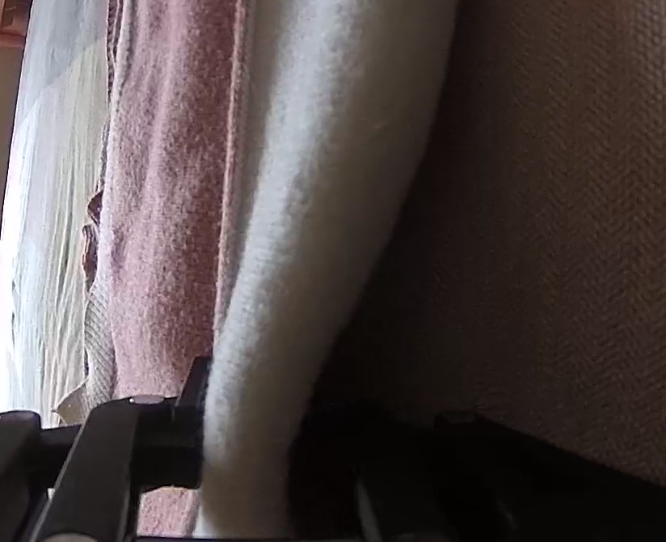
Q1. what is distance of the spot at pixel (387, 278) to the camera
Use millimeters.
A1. It's 117 millimeters away.

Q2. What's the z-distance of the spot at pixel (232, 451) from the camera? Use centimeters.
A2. It's roughly 9 centimeters from the lens.

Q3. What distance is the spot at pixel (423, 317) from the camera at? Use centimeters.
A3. The depth is 11 centimeters.

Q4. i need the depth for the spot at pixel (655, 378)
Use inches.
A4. About 3 inches from the camera.

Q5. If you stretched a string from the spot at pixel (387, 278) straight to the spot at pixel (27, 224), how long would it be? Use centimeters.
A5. Just about 62 centimeters.

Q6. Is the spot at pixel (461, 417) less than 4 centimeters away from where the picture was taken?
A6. no

